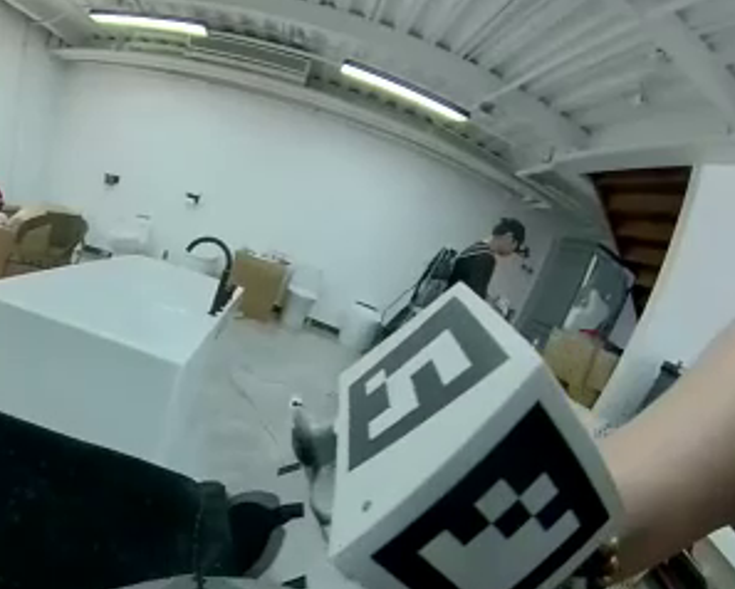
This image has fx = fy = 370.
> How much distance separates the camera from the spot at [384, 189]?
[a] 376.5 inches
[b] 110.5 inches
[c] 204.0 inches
[c]
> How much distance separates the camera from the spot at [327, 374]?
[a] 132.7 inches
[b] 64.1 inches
[a]
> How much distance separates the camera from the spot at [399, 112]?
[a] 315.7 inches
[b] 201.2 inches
[b]
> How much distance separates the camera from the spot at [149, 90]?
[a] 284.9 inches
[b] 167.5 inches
[b]
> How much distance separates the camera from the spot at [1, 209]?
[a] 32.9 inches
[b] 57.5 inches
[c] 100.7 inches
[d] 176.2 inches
[c]
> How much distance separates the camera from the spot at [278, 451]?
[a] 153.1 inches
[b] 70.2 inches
[b]
